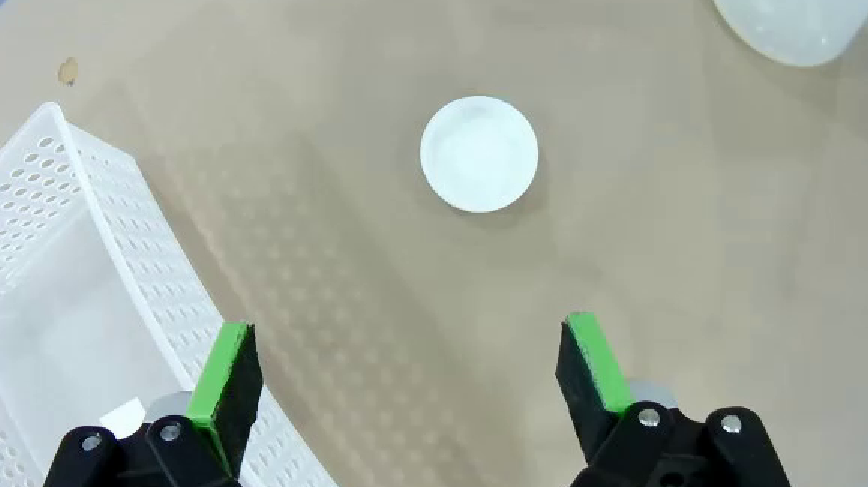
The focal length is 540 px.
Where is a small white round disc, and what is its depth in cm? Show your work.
Pixel: (478, 141)
Edges: (420, 154), (537, 154)
Span in pixels = 537 - 420 = 117 px
True span ≈ 5.5 cm
Distance from the camera = focal length * true span / span in pixels = 540 * 5.5 / 117 = 25.4 cm
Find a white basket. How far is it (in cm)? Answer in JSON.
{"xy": [78, 312], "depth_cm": 26.6}
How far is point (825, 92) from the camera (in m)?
0.239
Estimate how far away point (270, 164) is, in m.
0.264
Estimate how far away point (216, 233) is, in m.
0.263
